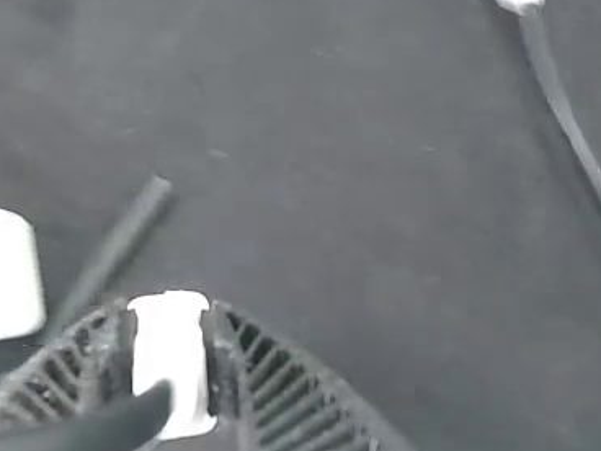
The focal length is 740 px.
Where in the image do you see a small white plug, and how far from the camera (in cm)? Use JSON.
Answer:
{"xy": [173, 376], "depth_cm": 11.9}

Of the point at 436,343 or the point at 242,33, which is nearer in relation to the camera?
the point at 436,343

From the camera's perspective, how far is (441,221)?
0.214 metres

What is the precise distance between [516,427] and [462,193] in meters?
0.065

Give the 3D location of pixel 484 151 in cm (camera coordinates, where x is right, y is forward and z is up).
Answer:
(5.3, 22.3, 2.2)

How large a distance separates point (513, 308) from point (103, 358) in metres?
0.132

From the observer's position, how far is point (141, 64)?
21.7cm

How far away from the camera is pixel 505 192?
22.0cm

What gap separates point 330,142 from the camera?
0.713 ft

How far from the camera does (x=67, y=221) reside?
19.9 cm

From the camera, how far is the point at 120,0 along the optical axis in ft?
0.732

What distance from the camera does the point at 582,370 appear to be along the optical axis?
206mm

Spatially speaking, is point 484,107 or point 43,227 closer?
point 43,227

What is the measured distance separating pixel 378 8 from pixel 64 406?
0.171m

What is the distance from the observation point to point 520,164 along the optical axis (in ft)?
0.731

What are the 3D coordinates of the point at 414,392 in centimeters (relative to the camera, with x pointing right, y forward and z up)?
(2.9, 19.8, -4.4)
